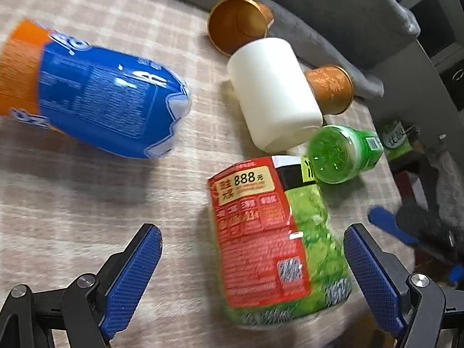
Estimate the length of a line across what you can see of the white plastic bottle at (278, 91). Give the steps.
Physical size ≈ 6.7 cm
Opposite edges: (240, 107), (307, 80)
Size in the image = √((307 − 240)² + (107 − 80)²) = 72 px
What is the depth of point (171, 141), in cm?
15.0
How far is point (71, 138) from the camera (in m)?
0.146
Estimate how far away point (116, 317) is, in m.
0.063
